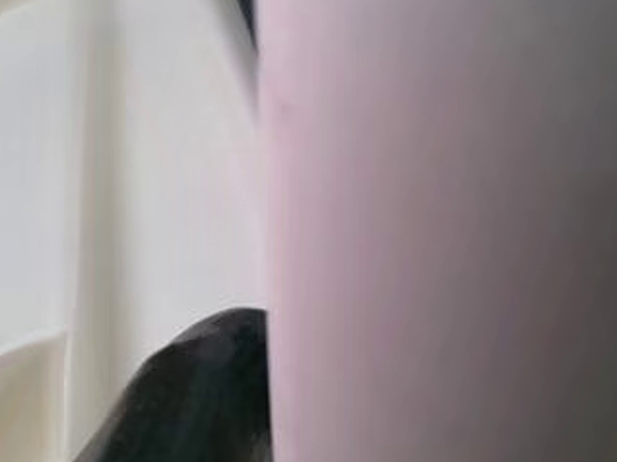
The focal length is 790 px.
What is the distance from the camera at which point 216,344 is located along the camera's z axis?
7.4 cm

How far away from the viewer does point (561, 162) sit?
0.044 metres

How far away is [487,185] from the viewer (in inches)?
1.81

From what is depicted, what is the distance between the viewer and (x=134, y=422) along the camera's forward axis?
66 mm

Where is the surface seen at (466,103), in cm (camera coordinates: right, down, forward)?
(0.9, -0.7, 4.5)

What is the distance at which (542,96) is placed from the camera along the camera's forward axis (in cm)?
4.3

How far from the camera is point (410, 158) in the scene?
0.156 feet

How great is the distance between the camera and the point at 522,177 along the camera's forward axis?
0.148ft

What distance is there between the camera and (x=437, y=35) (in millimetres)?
44

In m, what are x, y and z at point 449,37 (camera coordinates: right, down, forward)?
(0.008, -0.011, 0.044)

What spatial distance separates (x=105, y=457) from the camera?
6.3 centimetres
